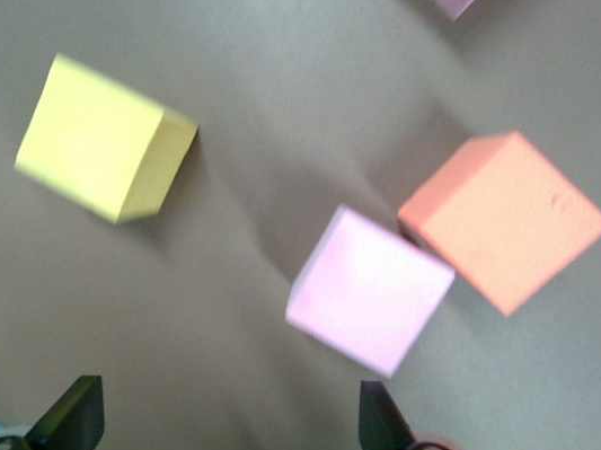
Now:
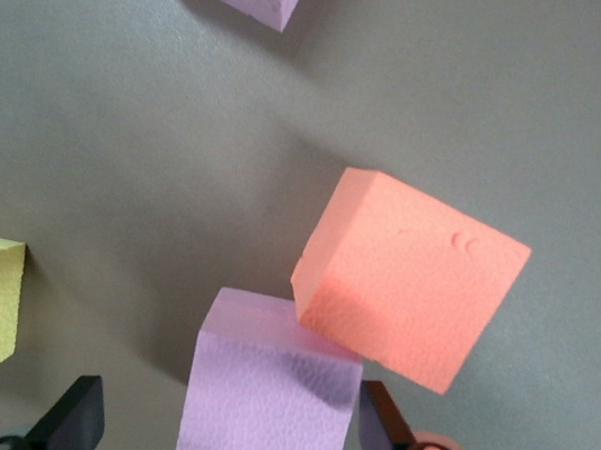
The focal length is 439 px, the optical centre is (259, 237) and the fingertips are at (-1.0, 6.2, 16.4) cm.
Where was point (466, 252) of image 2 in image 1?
[560, 210]
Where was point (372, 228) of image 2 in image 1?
[495, 176]
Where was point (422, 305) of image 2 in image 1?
[513, 242]
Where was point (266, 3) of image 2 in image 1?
out of view
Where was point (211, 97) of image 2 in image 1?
[381, 57]
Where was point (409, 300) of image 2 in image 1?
[505, 237]
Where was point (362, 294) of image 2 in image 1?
[471, 223]
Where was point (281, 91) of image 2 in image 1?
[437, 67]
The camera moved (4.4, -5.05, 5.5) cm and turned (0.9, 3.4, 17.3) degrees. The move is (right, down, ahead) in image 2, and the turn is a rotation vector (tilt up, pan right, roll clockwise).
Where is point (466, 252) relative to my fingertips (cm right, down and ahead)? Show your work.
Same point in image 1: (560, 210)
Lens distortion: small
Without the rotation = (560, 210) rotated by (-0.9, -3.4, -17.3) degrees = (503, 137)
Disparity in y = 137 − 252 = -115 px
Pixels from centre = 137 − 237 = -100 px
Depth = (focal length × move down − pixels from centre × move ahead) ÷ disparity = (439 × (-5.05) − (-100) × 5.5) ÷ (-115) = (-2216.95 − (-550)) ÷ (-115) = -1666.95 ÷ (-115) = 14.5 cm
Right of the camera = (x − centre x) × depth ÷ focal length = (466 − 259) × 14.5 ÷ 439 = 6.8 cm
Down from the camera = (y − centre y) × depth ÷ focal length = (252 − 237) × 14.5 ÷ 439 = 0.5 cm
Offset = (right, down, depth) − fingertips = (6.8, 0.5, 14.5) − (-1.0, 6.2, 16.4) = (7.8, -5.7, -1.9) cm
Between the fingers? no
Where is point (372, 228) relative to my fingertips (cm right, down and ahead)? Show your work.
Same point in image 1: (495, 176)
Lens distortion: small
Without the rotation = (495, 176) rotated by (-0.9, -3.4, -17.3) degrees = (436, 123)
Disparity in y = 123 − 228 = -105 px
Pixels from centre = 123 − 237 = -114 px
Depth = (focal length × move down − pixels from centre × move ahead) ÷ disparity = (439 × (-5.05) − (-114) × 5.5) ÷ (-105) = (-2216.95 − (-627)) ÷ (-105) = -1589.95 ÷ (-105) = 15.1 cm
Right of the camera = (x − centre x) × depth ÷ focal length = (372 − 259) × 15.1 ÷ 439 = 3.9 cm
Down from the camera = (y − centre y) × depth ÷ focal length = (228 − 237) × 15.1 ÷ 439 = -0.3 cm
Offset = (right, down, depth) − fingertips = (3.9, -0.3, 15.1) − (-1.0, 6.2, 16.4) = (4.9, -6.5, -1.3) cm
Between the fingers? no
